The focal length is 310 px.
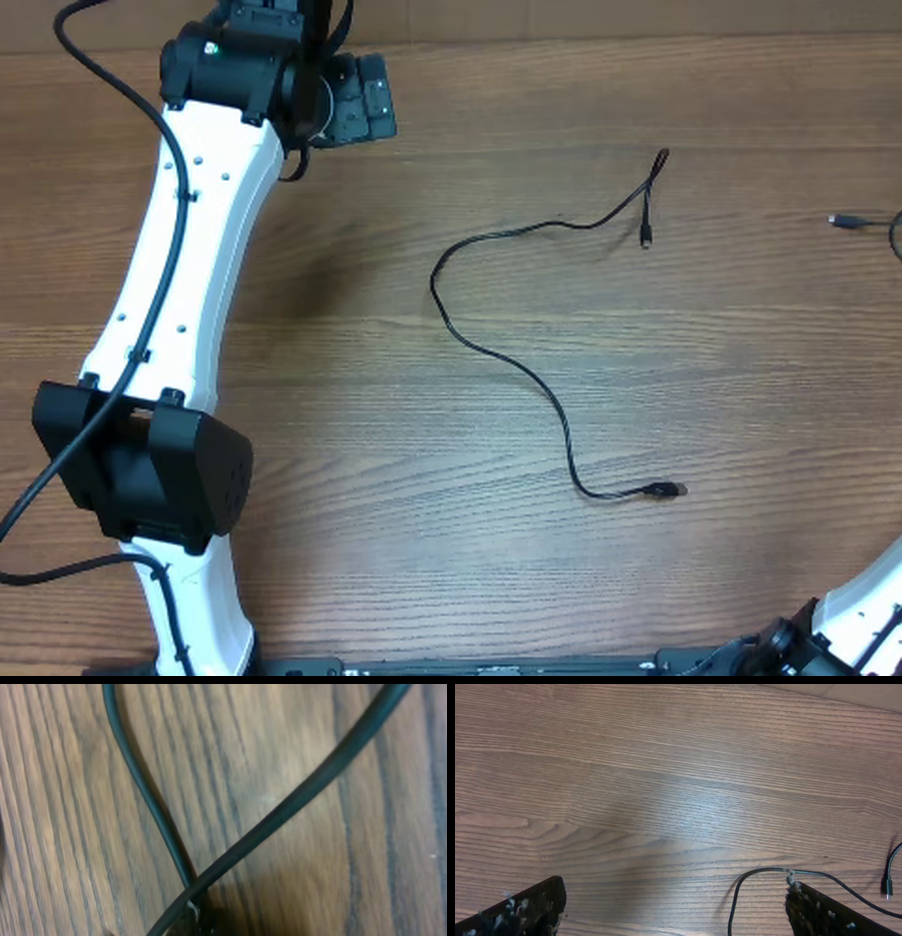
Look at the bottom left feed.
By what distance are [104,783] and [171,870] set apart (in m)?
0.041

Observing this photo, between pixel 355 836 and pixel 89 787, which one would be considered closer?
pixel 355 836

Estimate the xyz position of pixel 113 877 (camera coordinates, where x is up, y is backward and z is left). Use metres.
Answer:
(-0.025, -0.114, 0.042)

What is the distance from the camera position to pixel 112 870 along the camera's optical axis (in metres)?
0.114

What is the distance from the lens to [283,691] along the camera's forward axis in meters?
0.087

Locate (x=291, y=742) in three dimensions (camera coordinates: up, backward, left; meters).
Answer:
(0.019, -0.087, -0.019)

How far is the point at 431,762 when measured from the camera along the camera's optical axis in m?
0.076

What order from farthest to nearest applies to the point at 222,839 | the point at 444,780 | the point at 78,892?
the point at 78,892 → the point at 222,839 → the point at 444,780

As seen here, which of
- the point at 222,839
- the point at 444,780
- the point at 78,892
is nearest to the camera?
the point at 444,780

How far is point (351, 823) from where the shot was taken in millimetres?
83

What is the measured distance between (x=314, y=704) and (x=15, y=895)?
146mm

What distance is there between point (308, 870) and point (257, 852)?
0.052ft

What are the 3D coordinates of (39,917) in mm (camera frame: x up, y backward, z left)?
(-47, -130, 81)

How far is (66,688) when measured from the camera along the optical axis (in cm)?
11.5

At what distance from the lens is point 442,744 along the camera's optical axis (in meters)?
0.075

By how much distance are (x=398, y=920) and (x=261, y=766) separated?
0.179ft

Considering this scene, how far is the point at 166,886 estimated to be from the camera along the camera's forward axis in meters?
0.106

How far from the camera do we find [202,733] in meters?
0.097

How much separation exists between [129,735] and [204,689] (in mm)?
31

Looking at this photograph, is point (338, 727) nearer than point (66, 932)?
Yes

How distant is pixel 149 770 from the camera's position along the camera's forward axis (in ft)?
0.343
